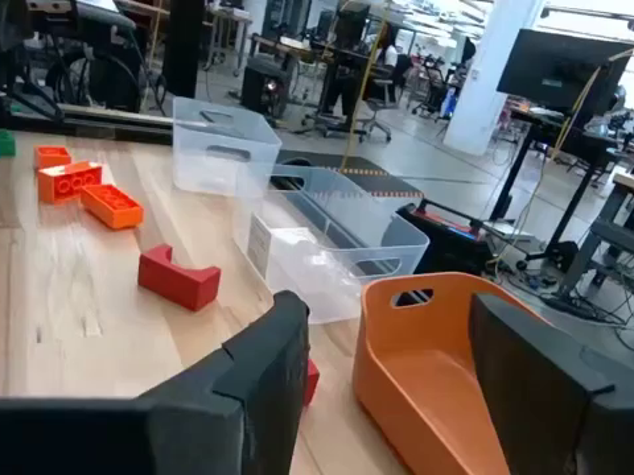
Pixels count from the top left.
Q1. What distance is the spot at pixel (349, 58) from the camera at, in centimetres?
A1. Estimated at 495.9 centimetres.

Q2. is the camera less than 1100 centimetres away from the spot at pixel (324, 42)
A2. yes

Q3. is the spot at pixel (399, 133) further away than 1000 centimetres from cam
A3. no

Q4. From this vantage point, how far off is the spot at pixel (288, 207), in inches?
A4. The spot at pixel (288, 207) sits about 23.8 inches away.

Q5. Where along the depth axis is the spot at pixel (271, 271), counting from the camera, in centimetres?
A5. Estimated at 40.6 centimetres.

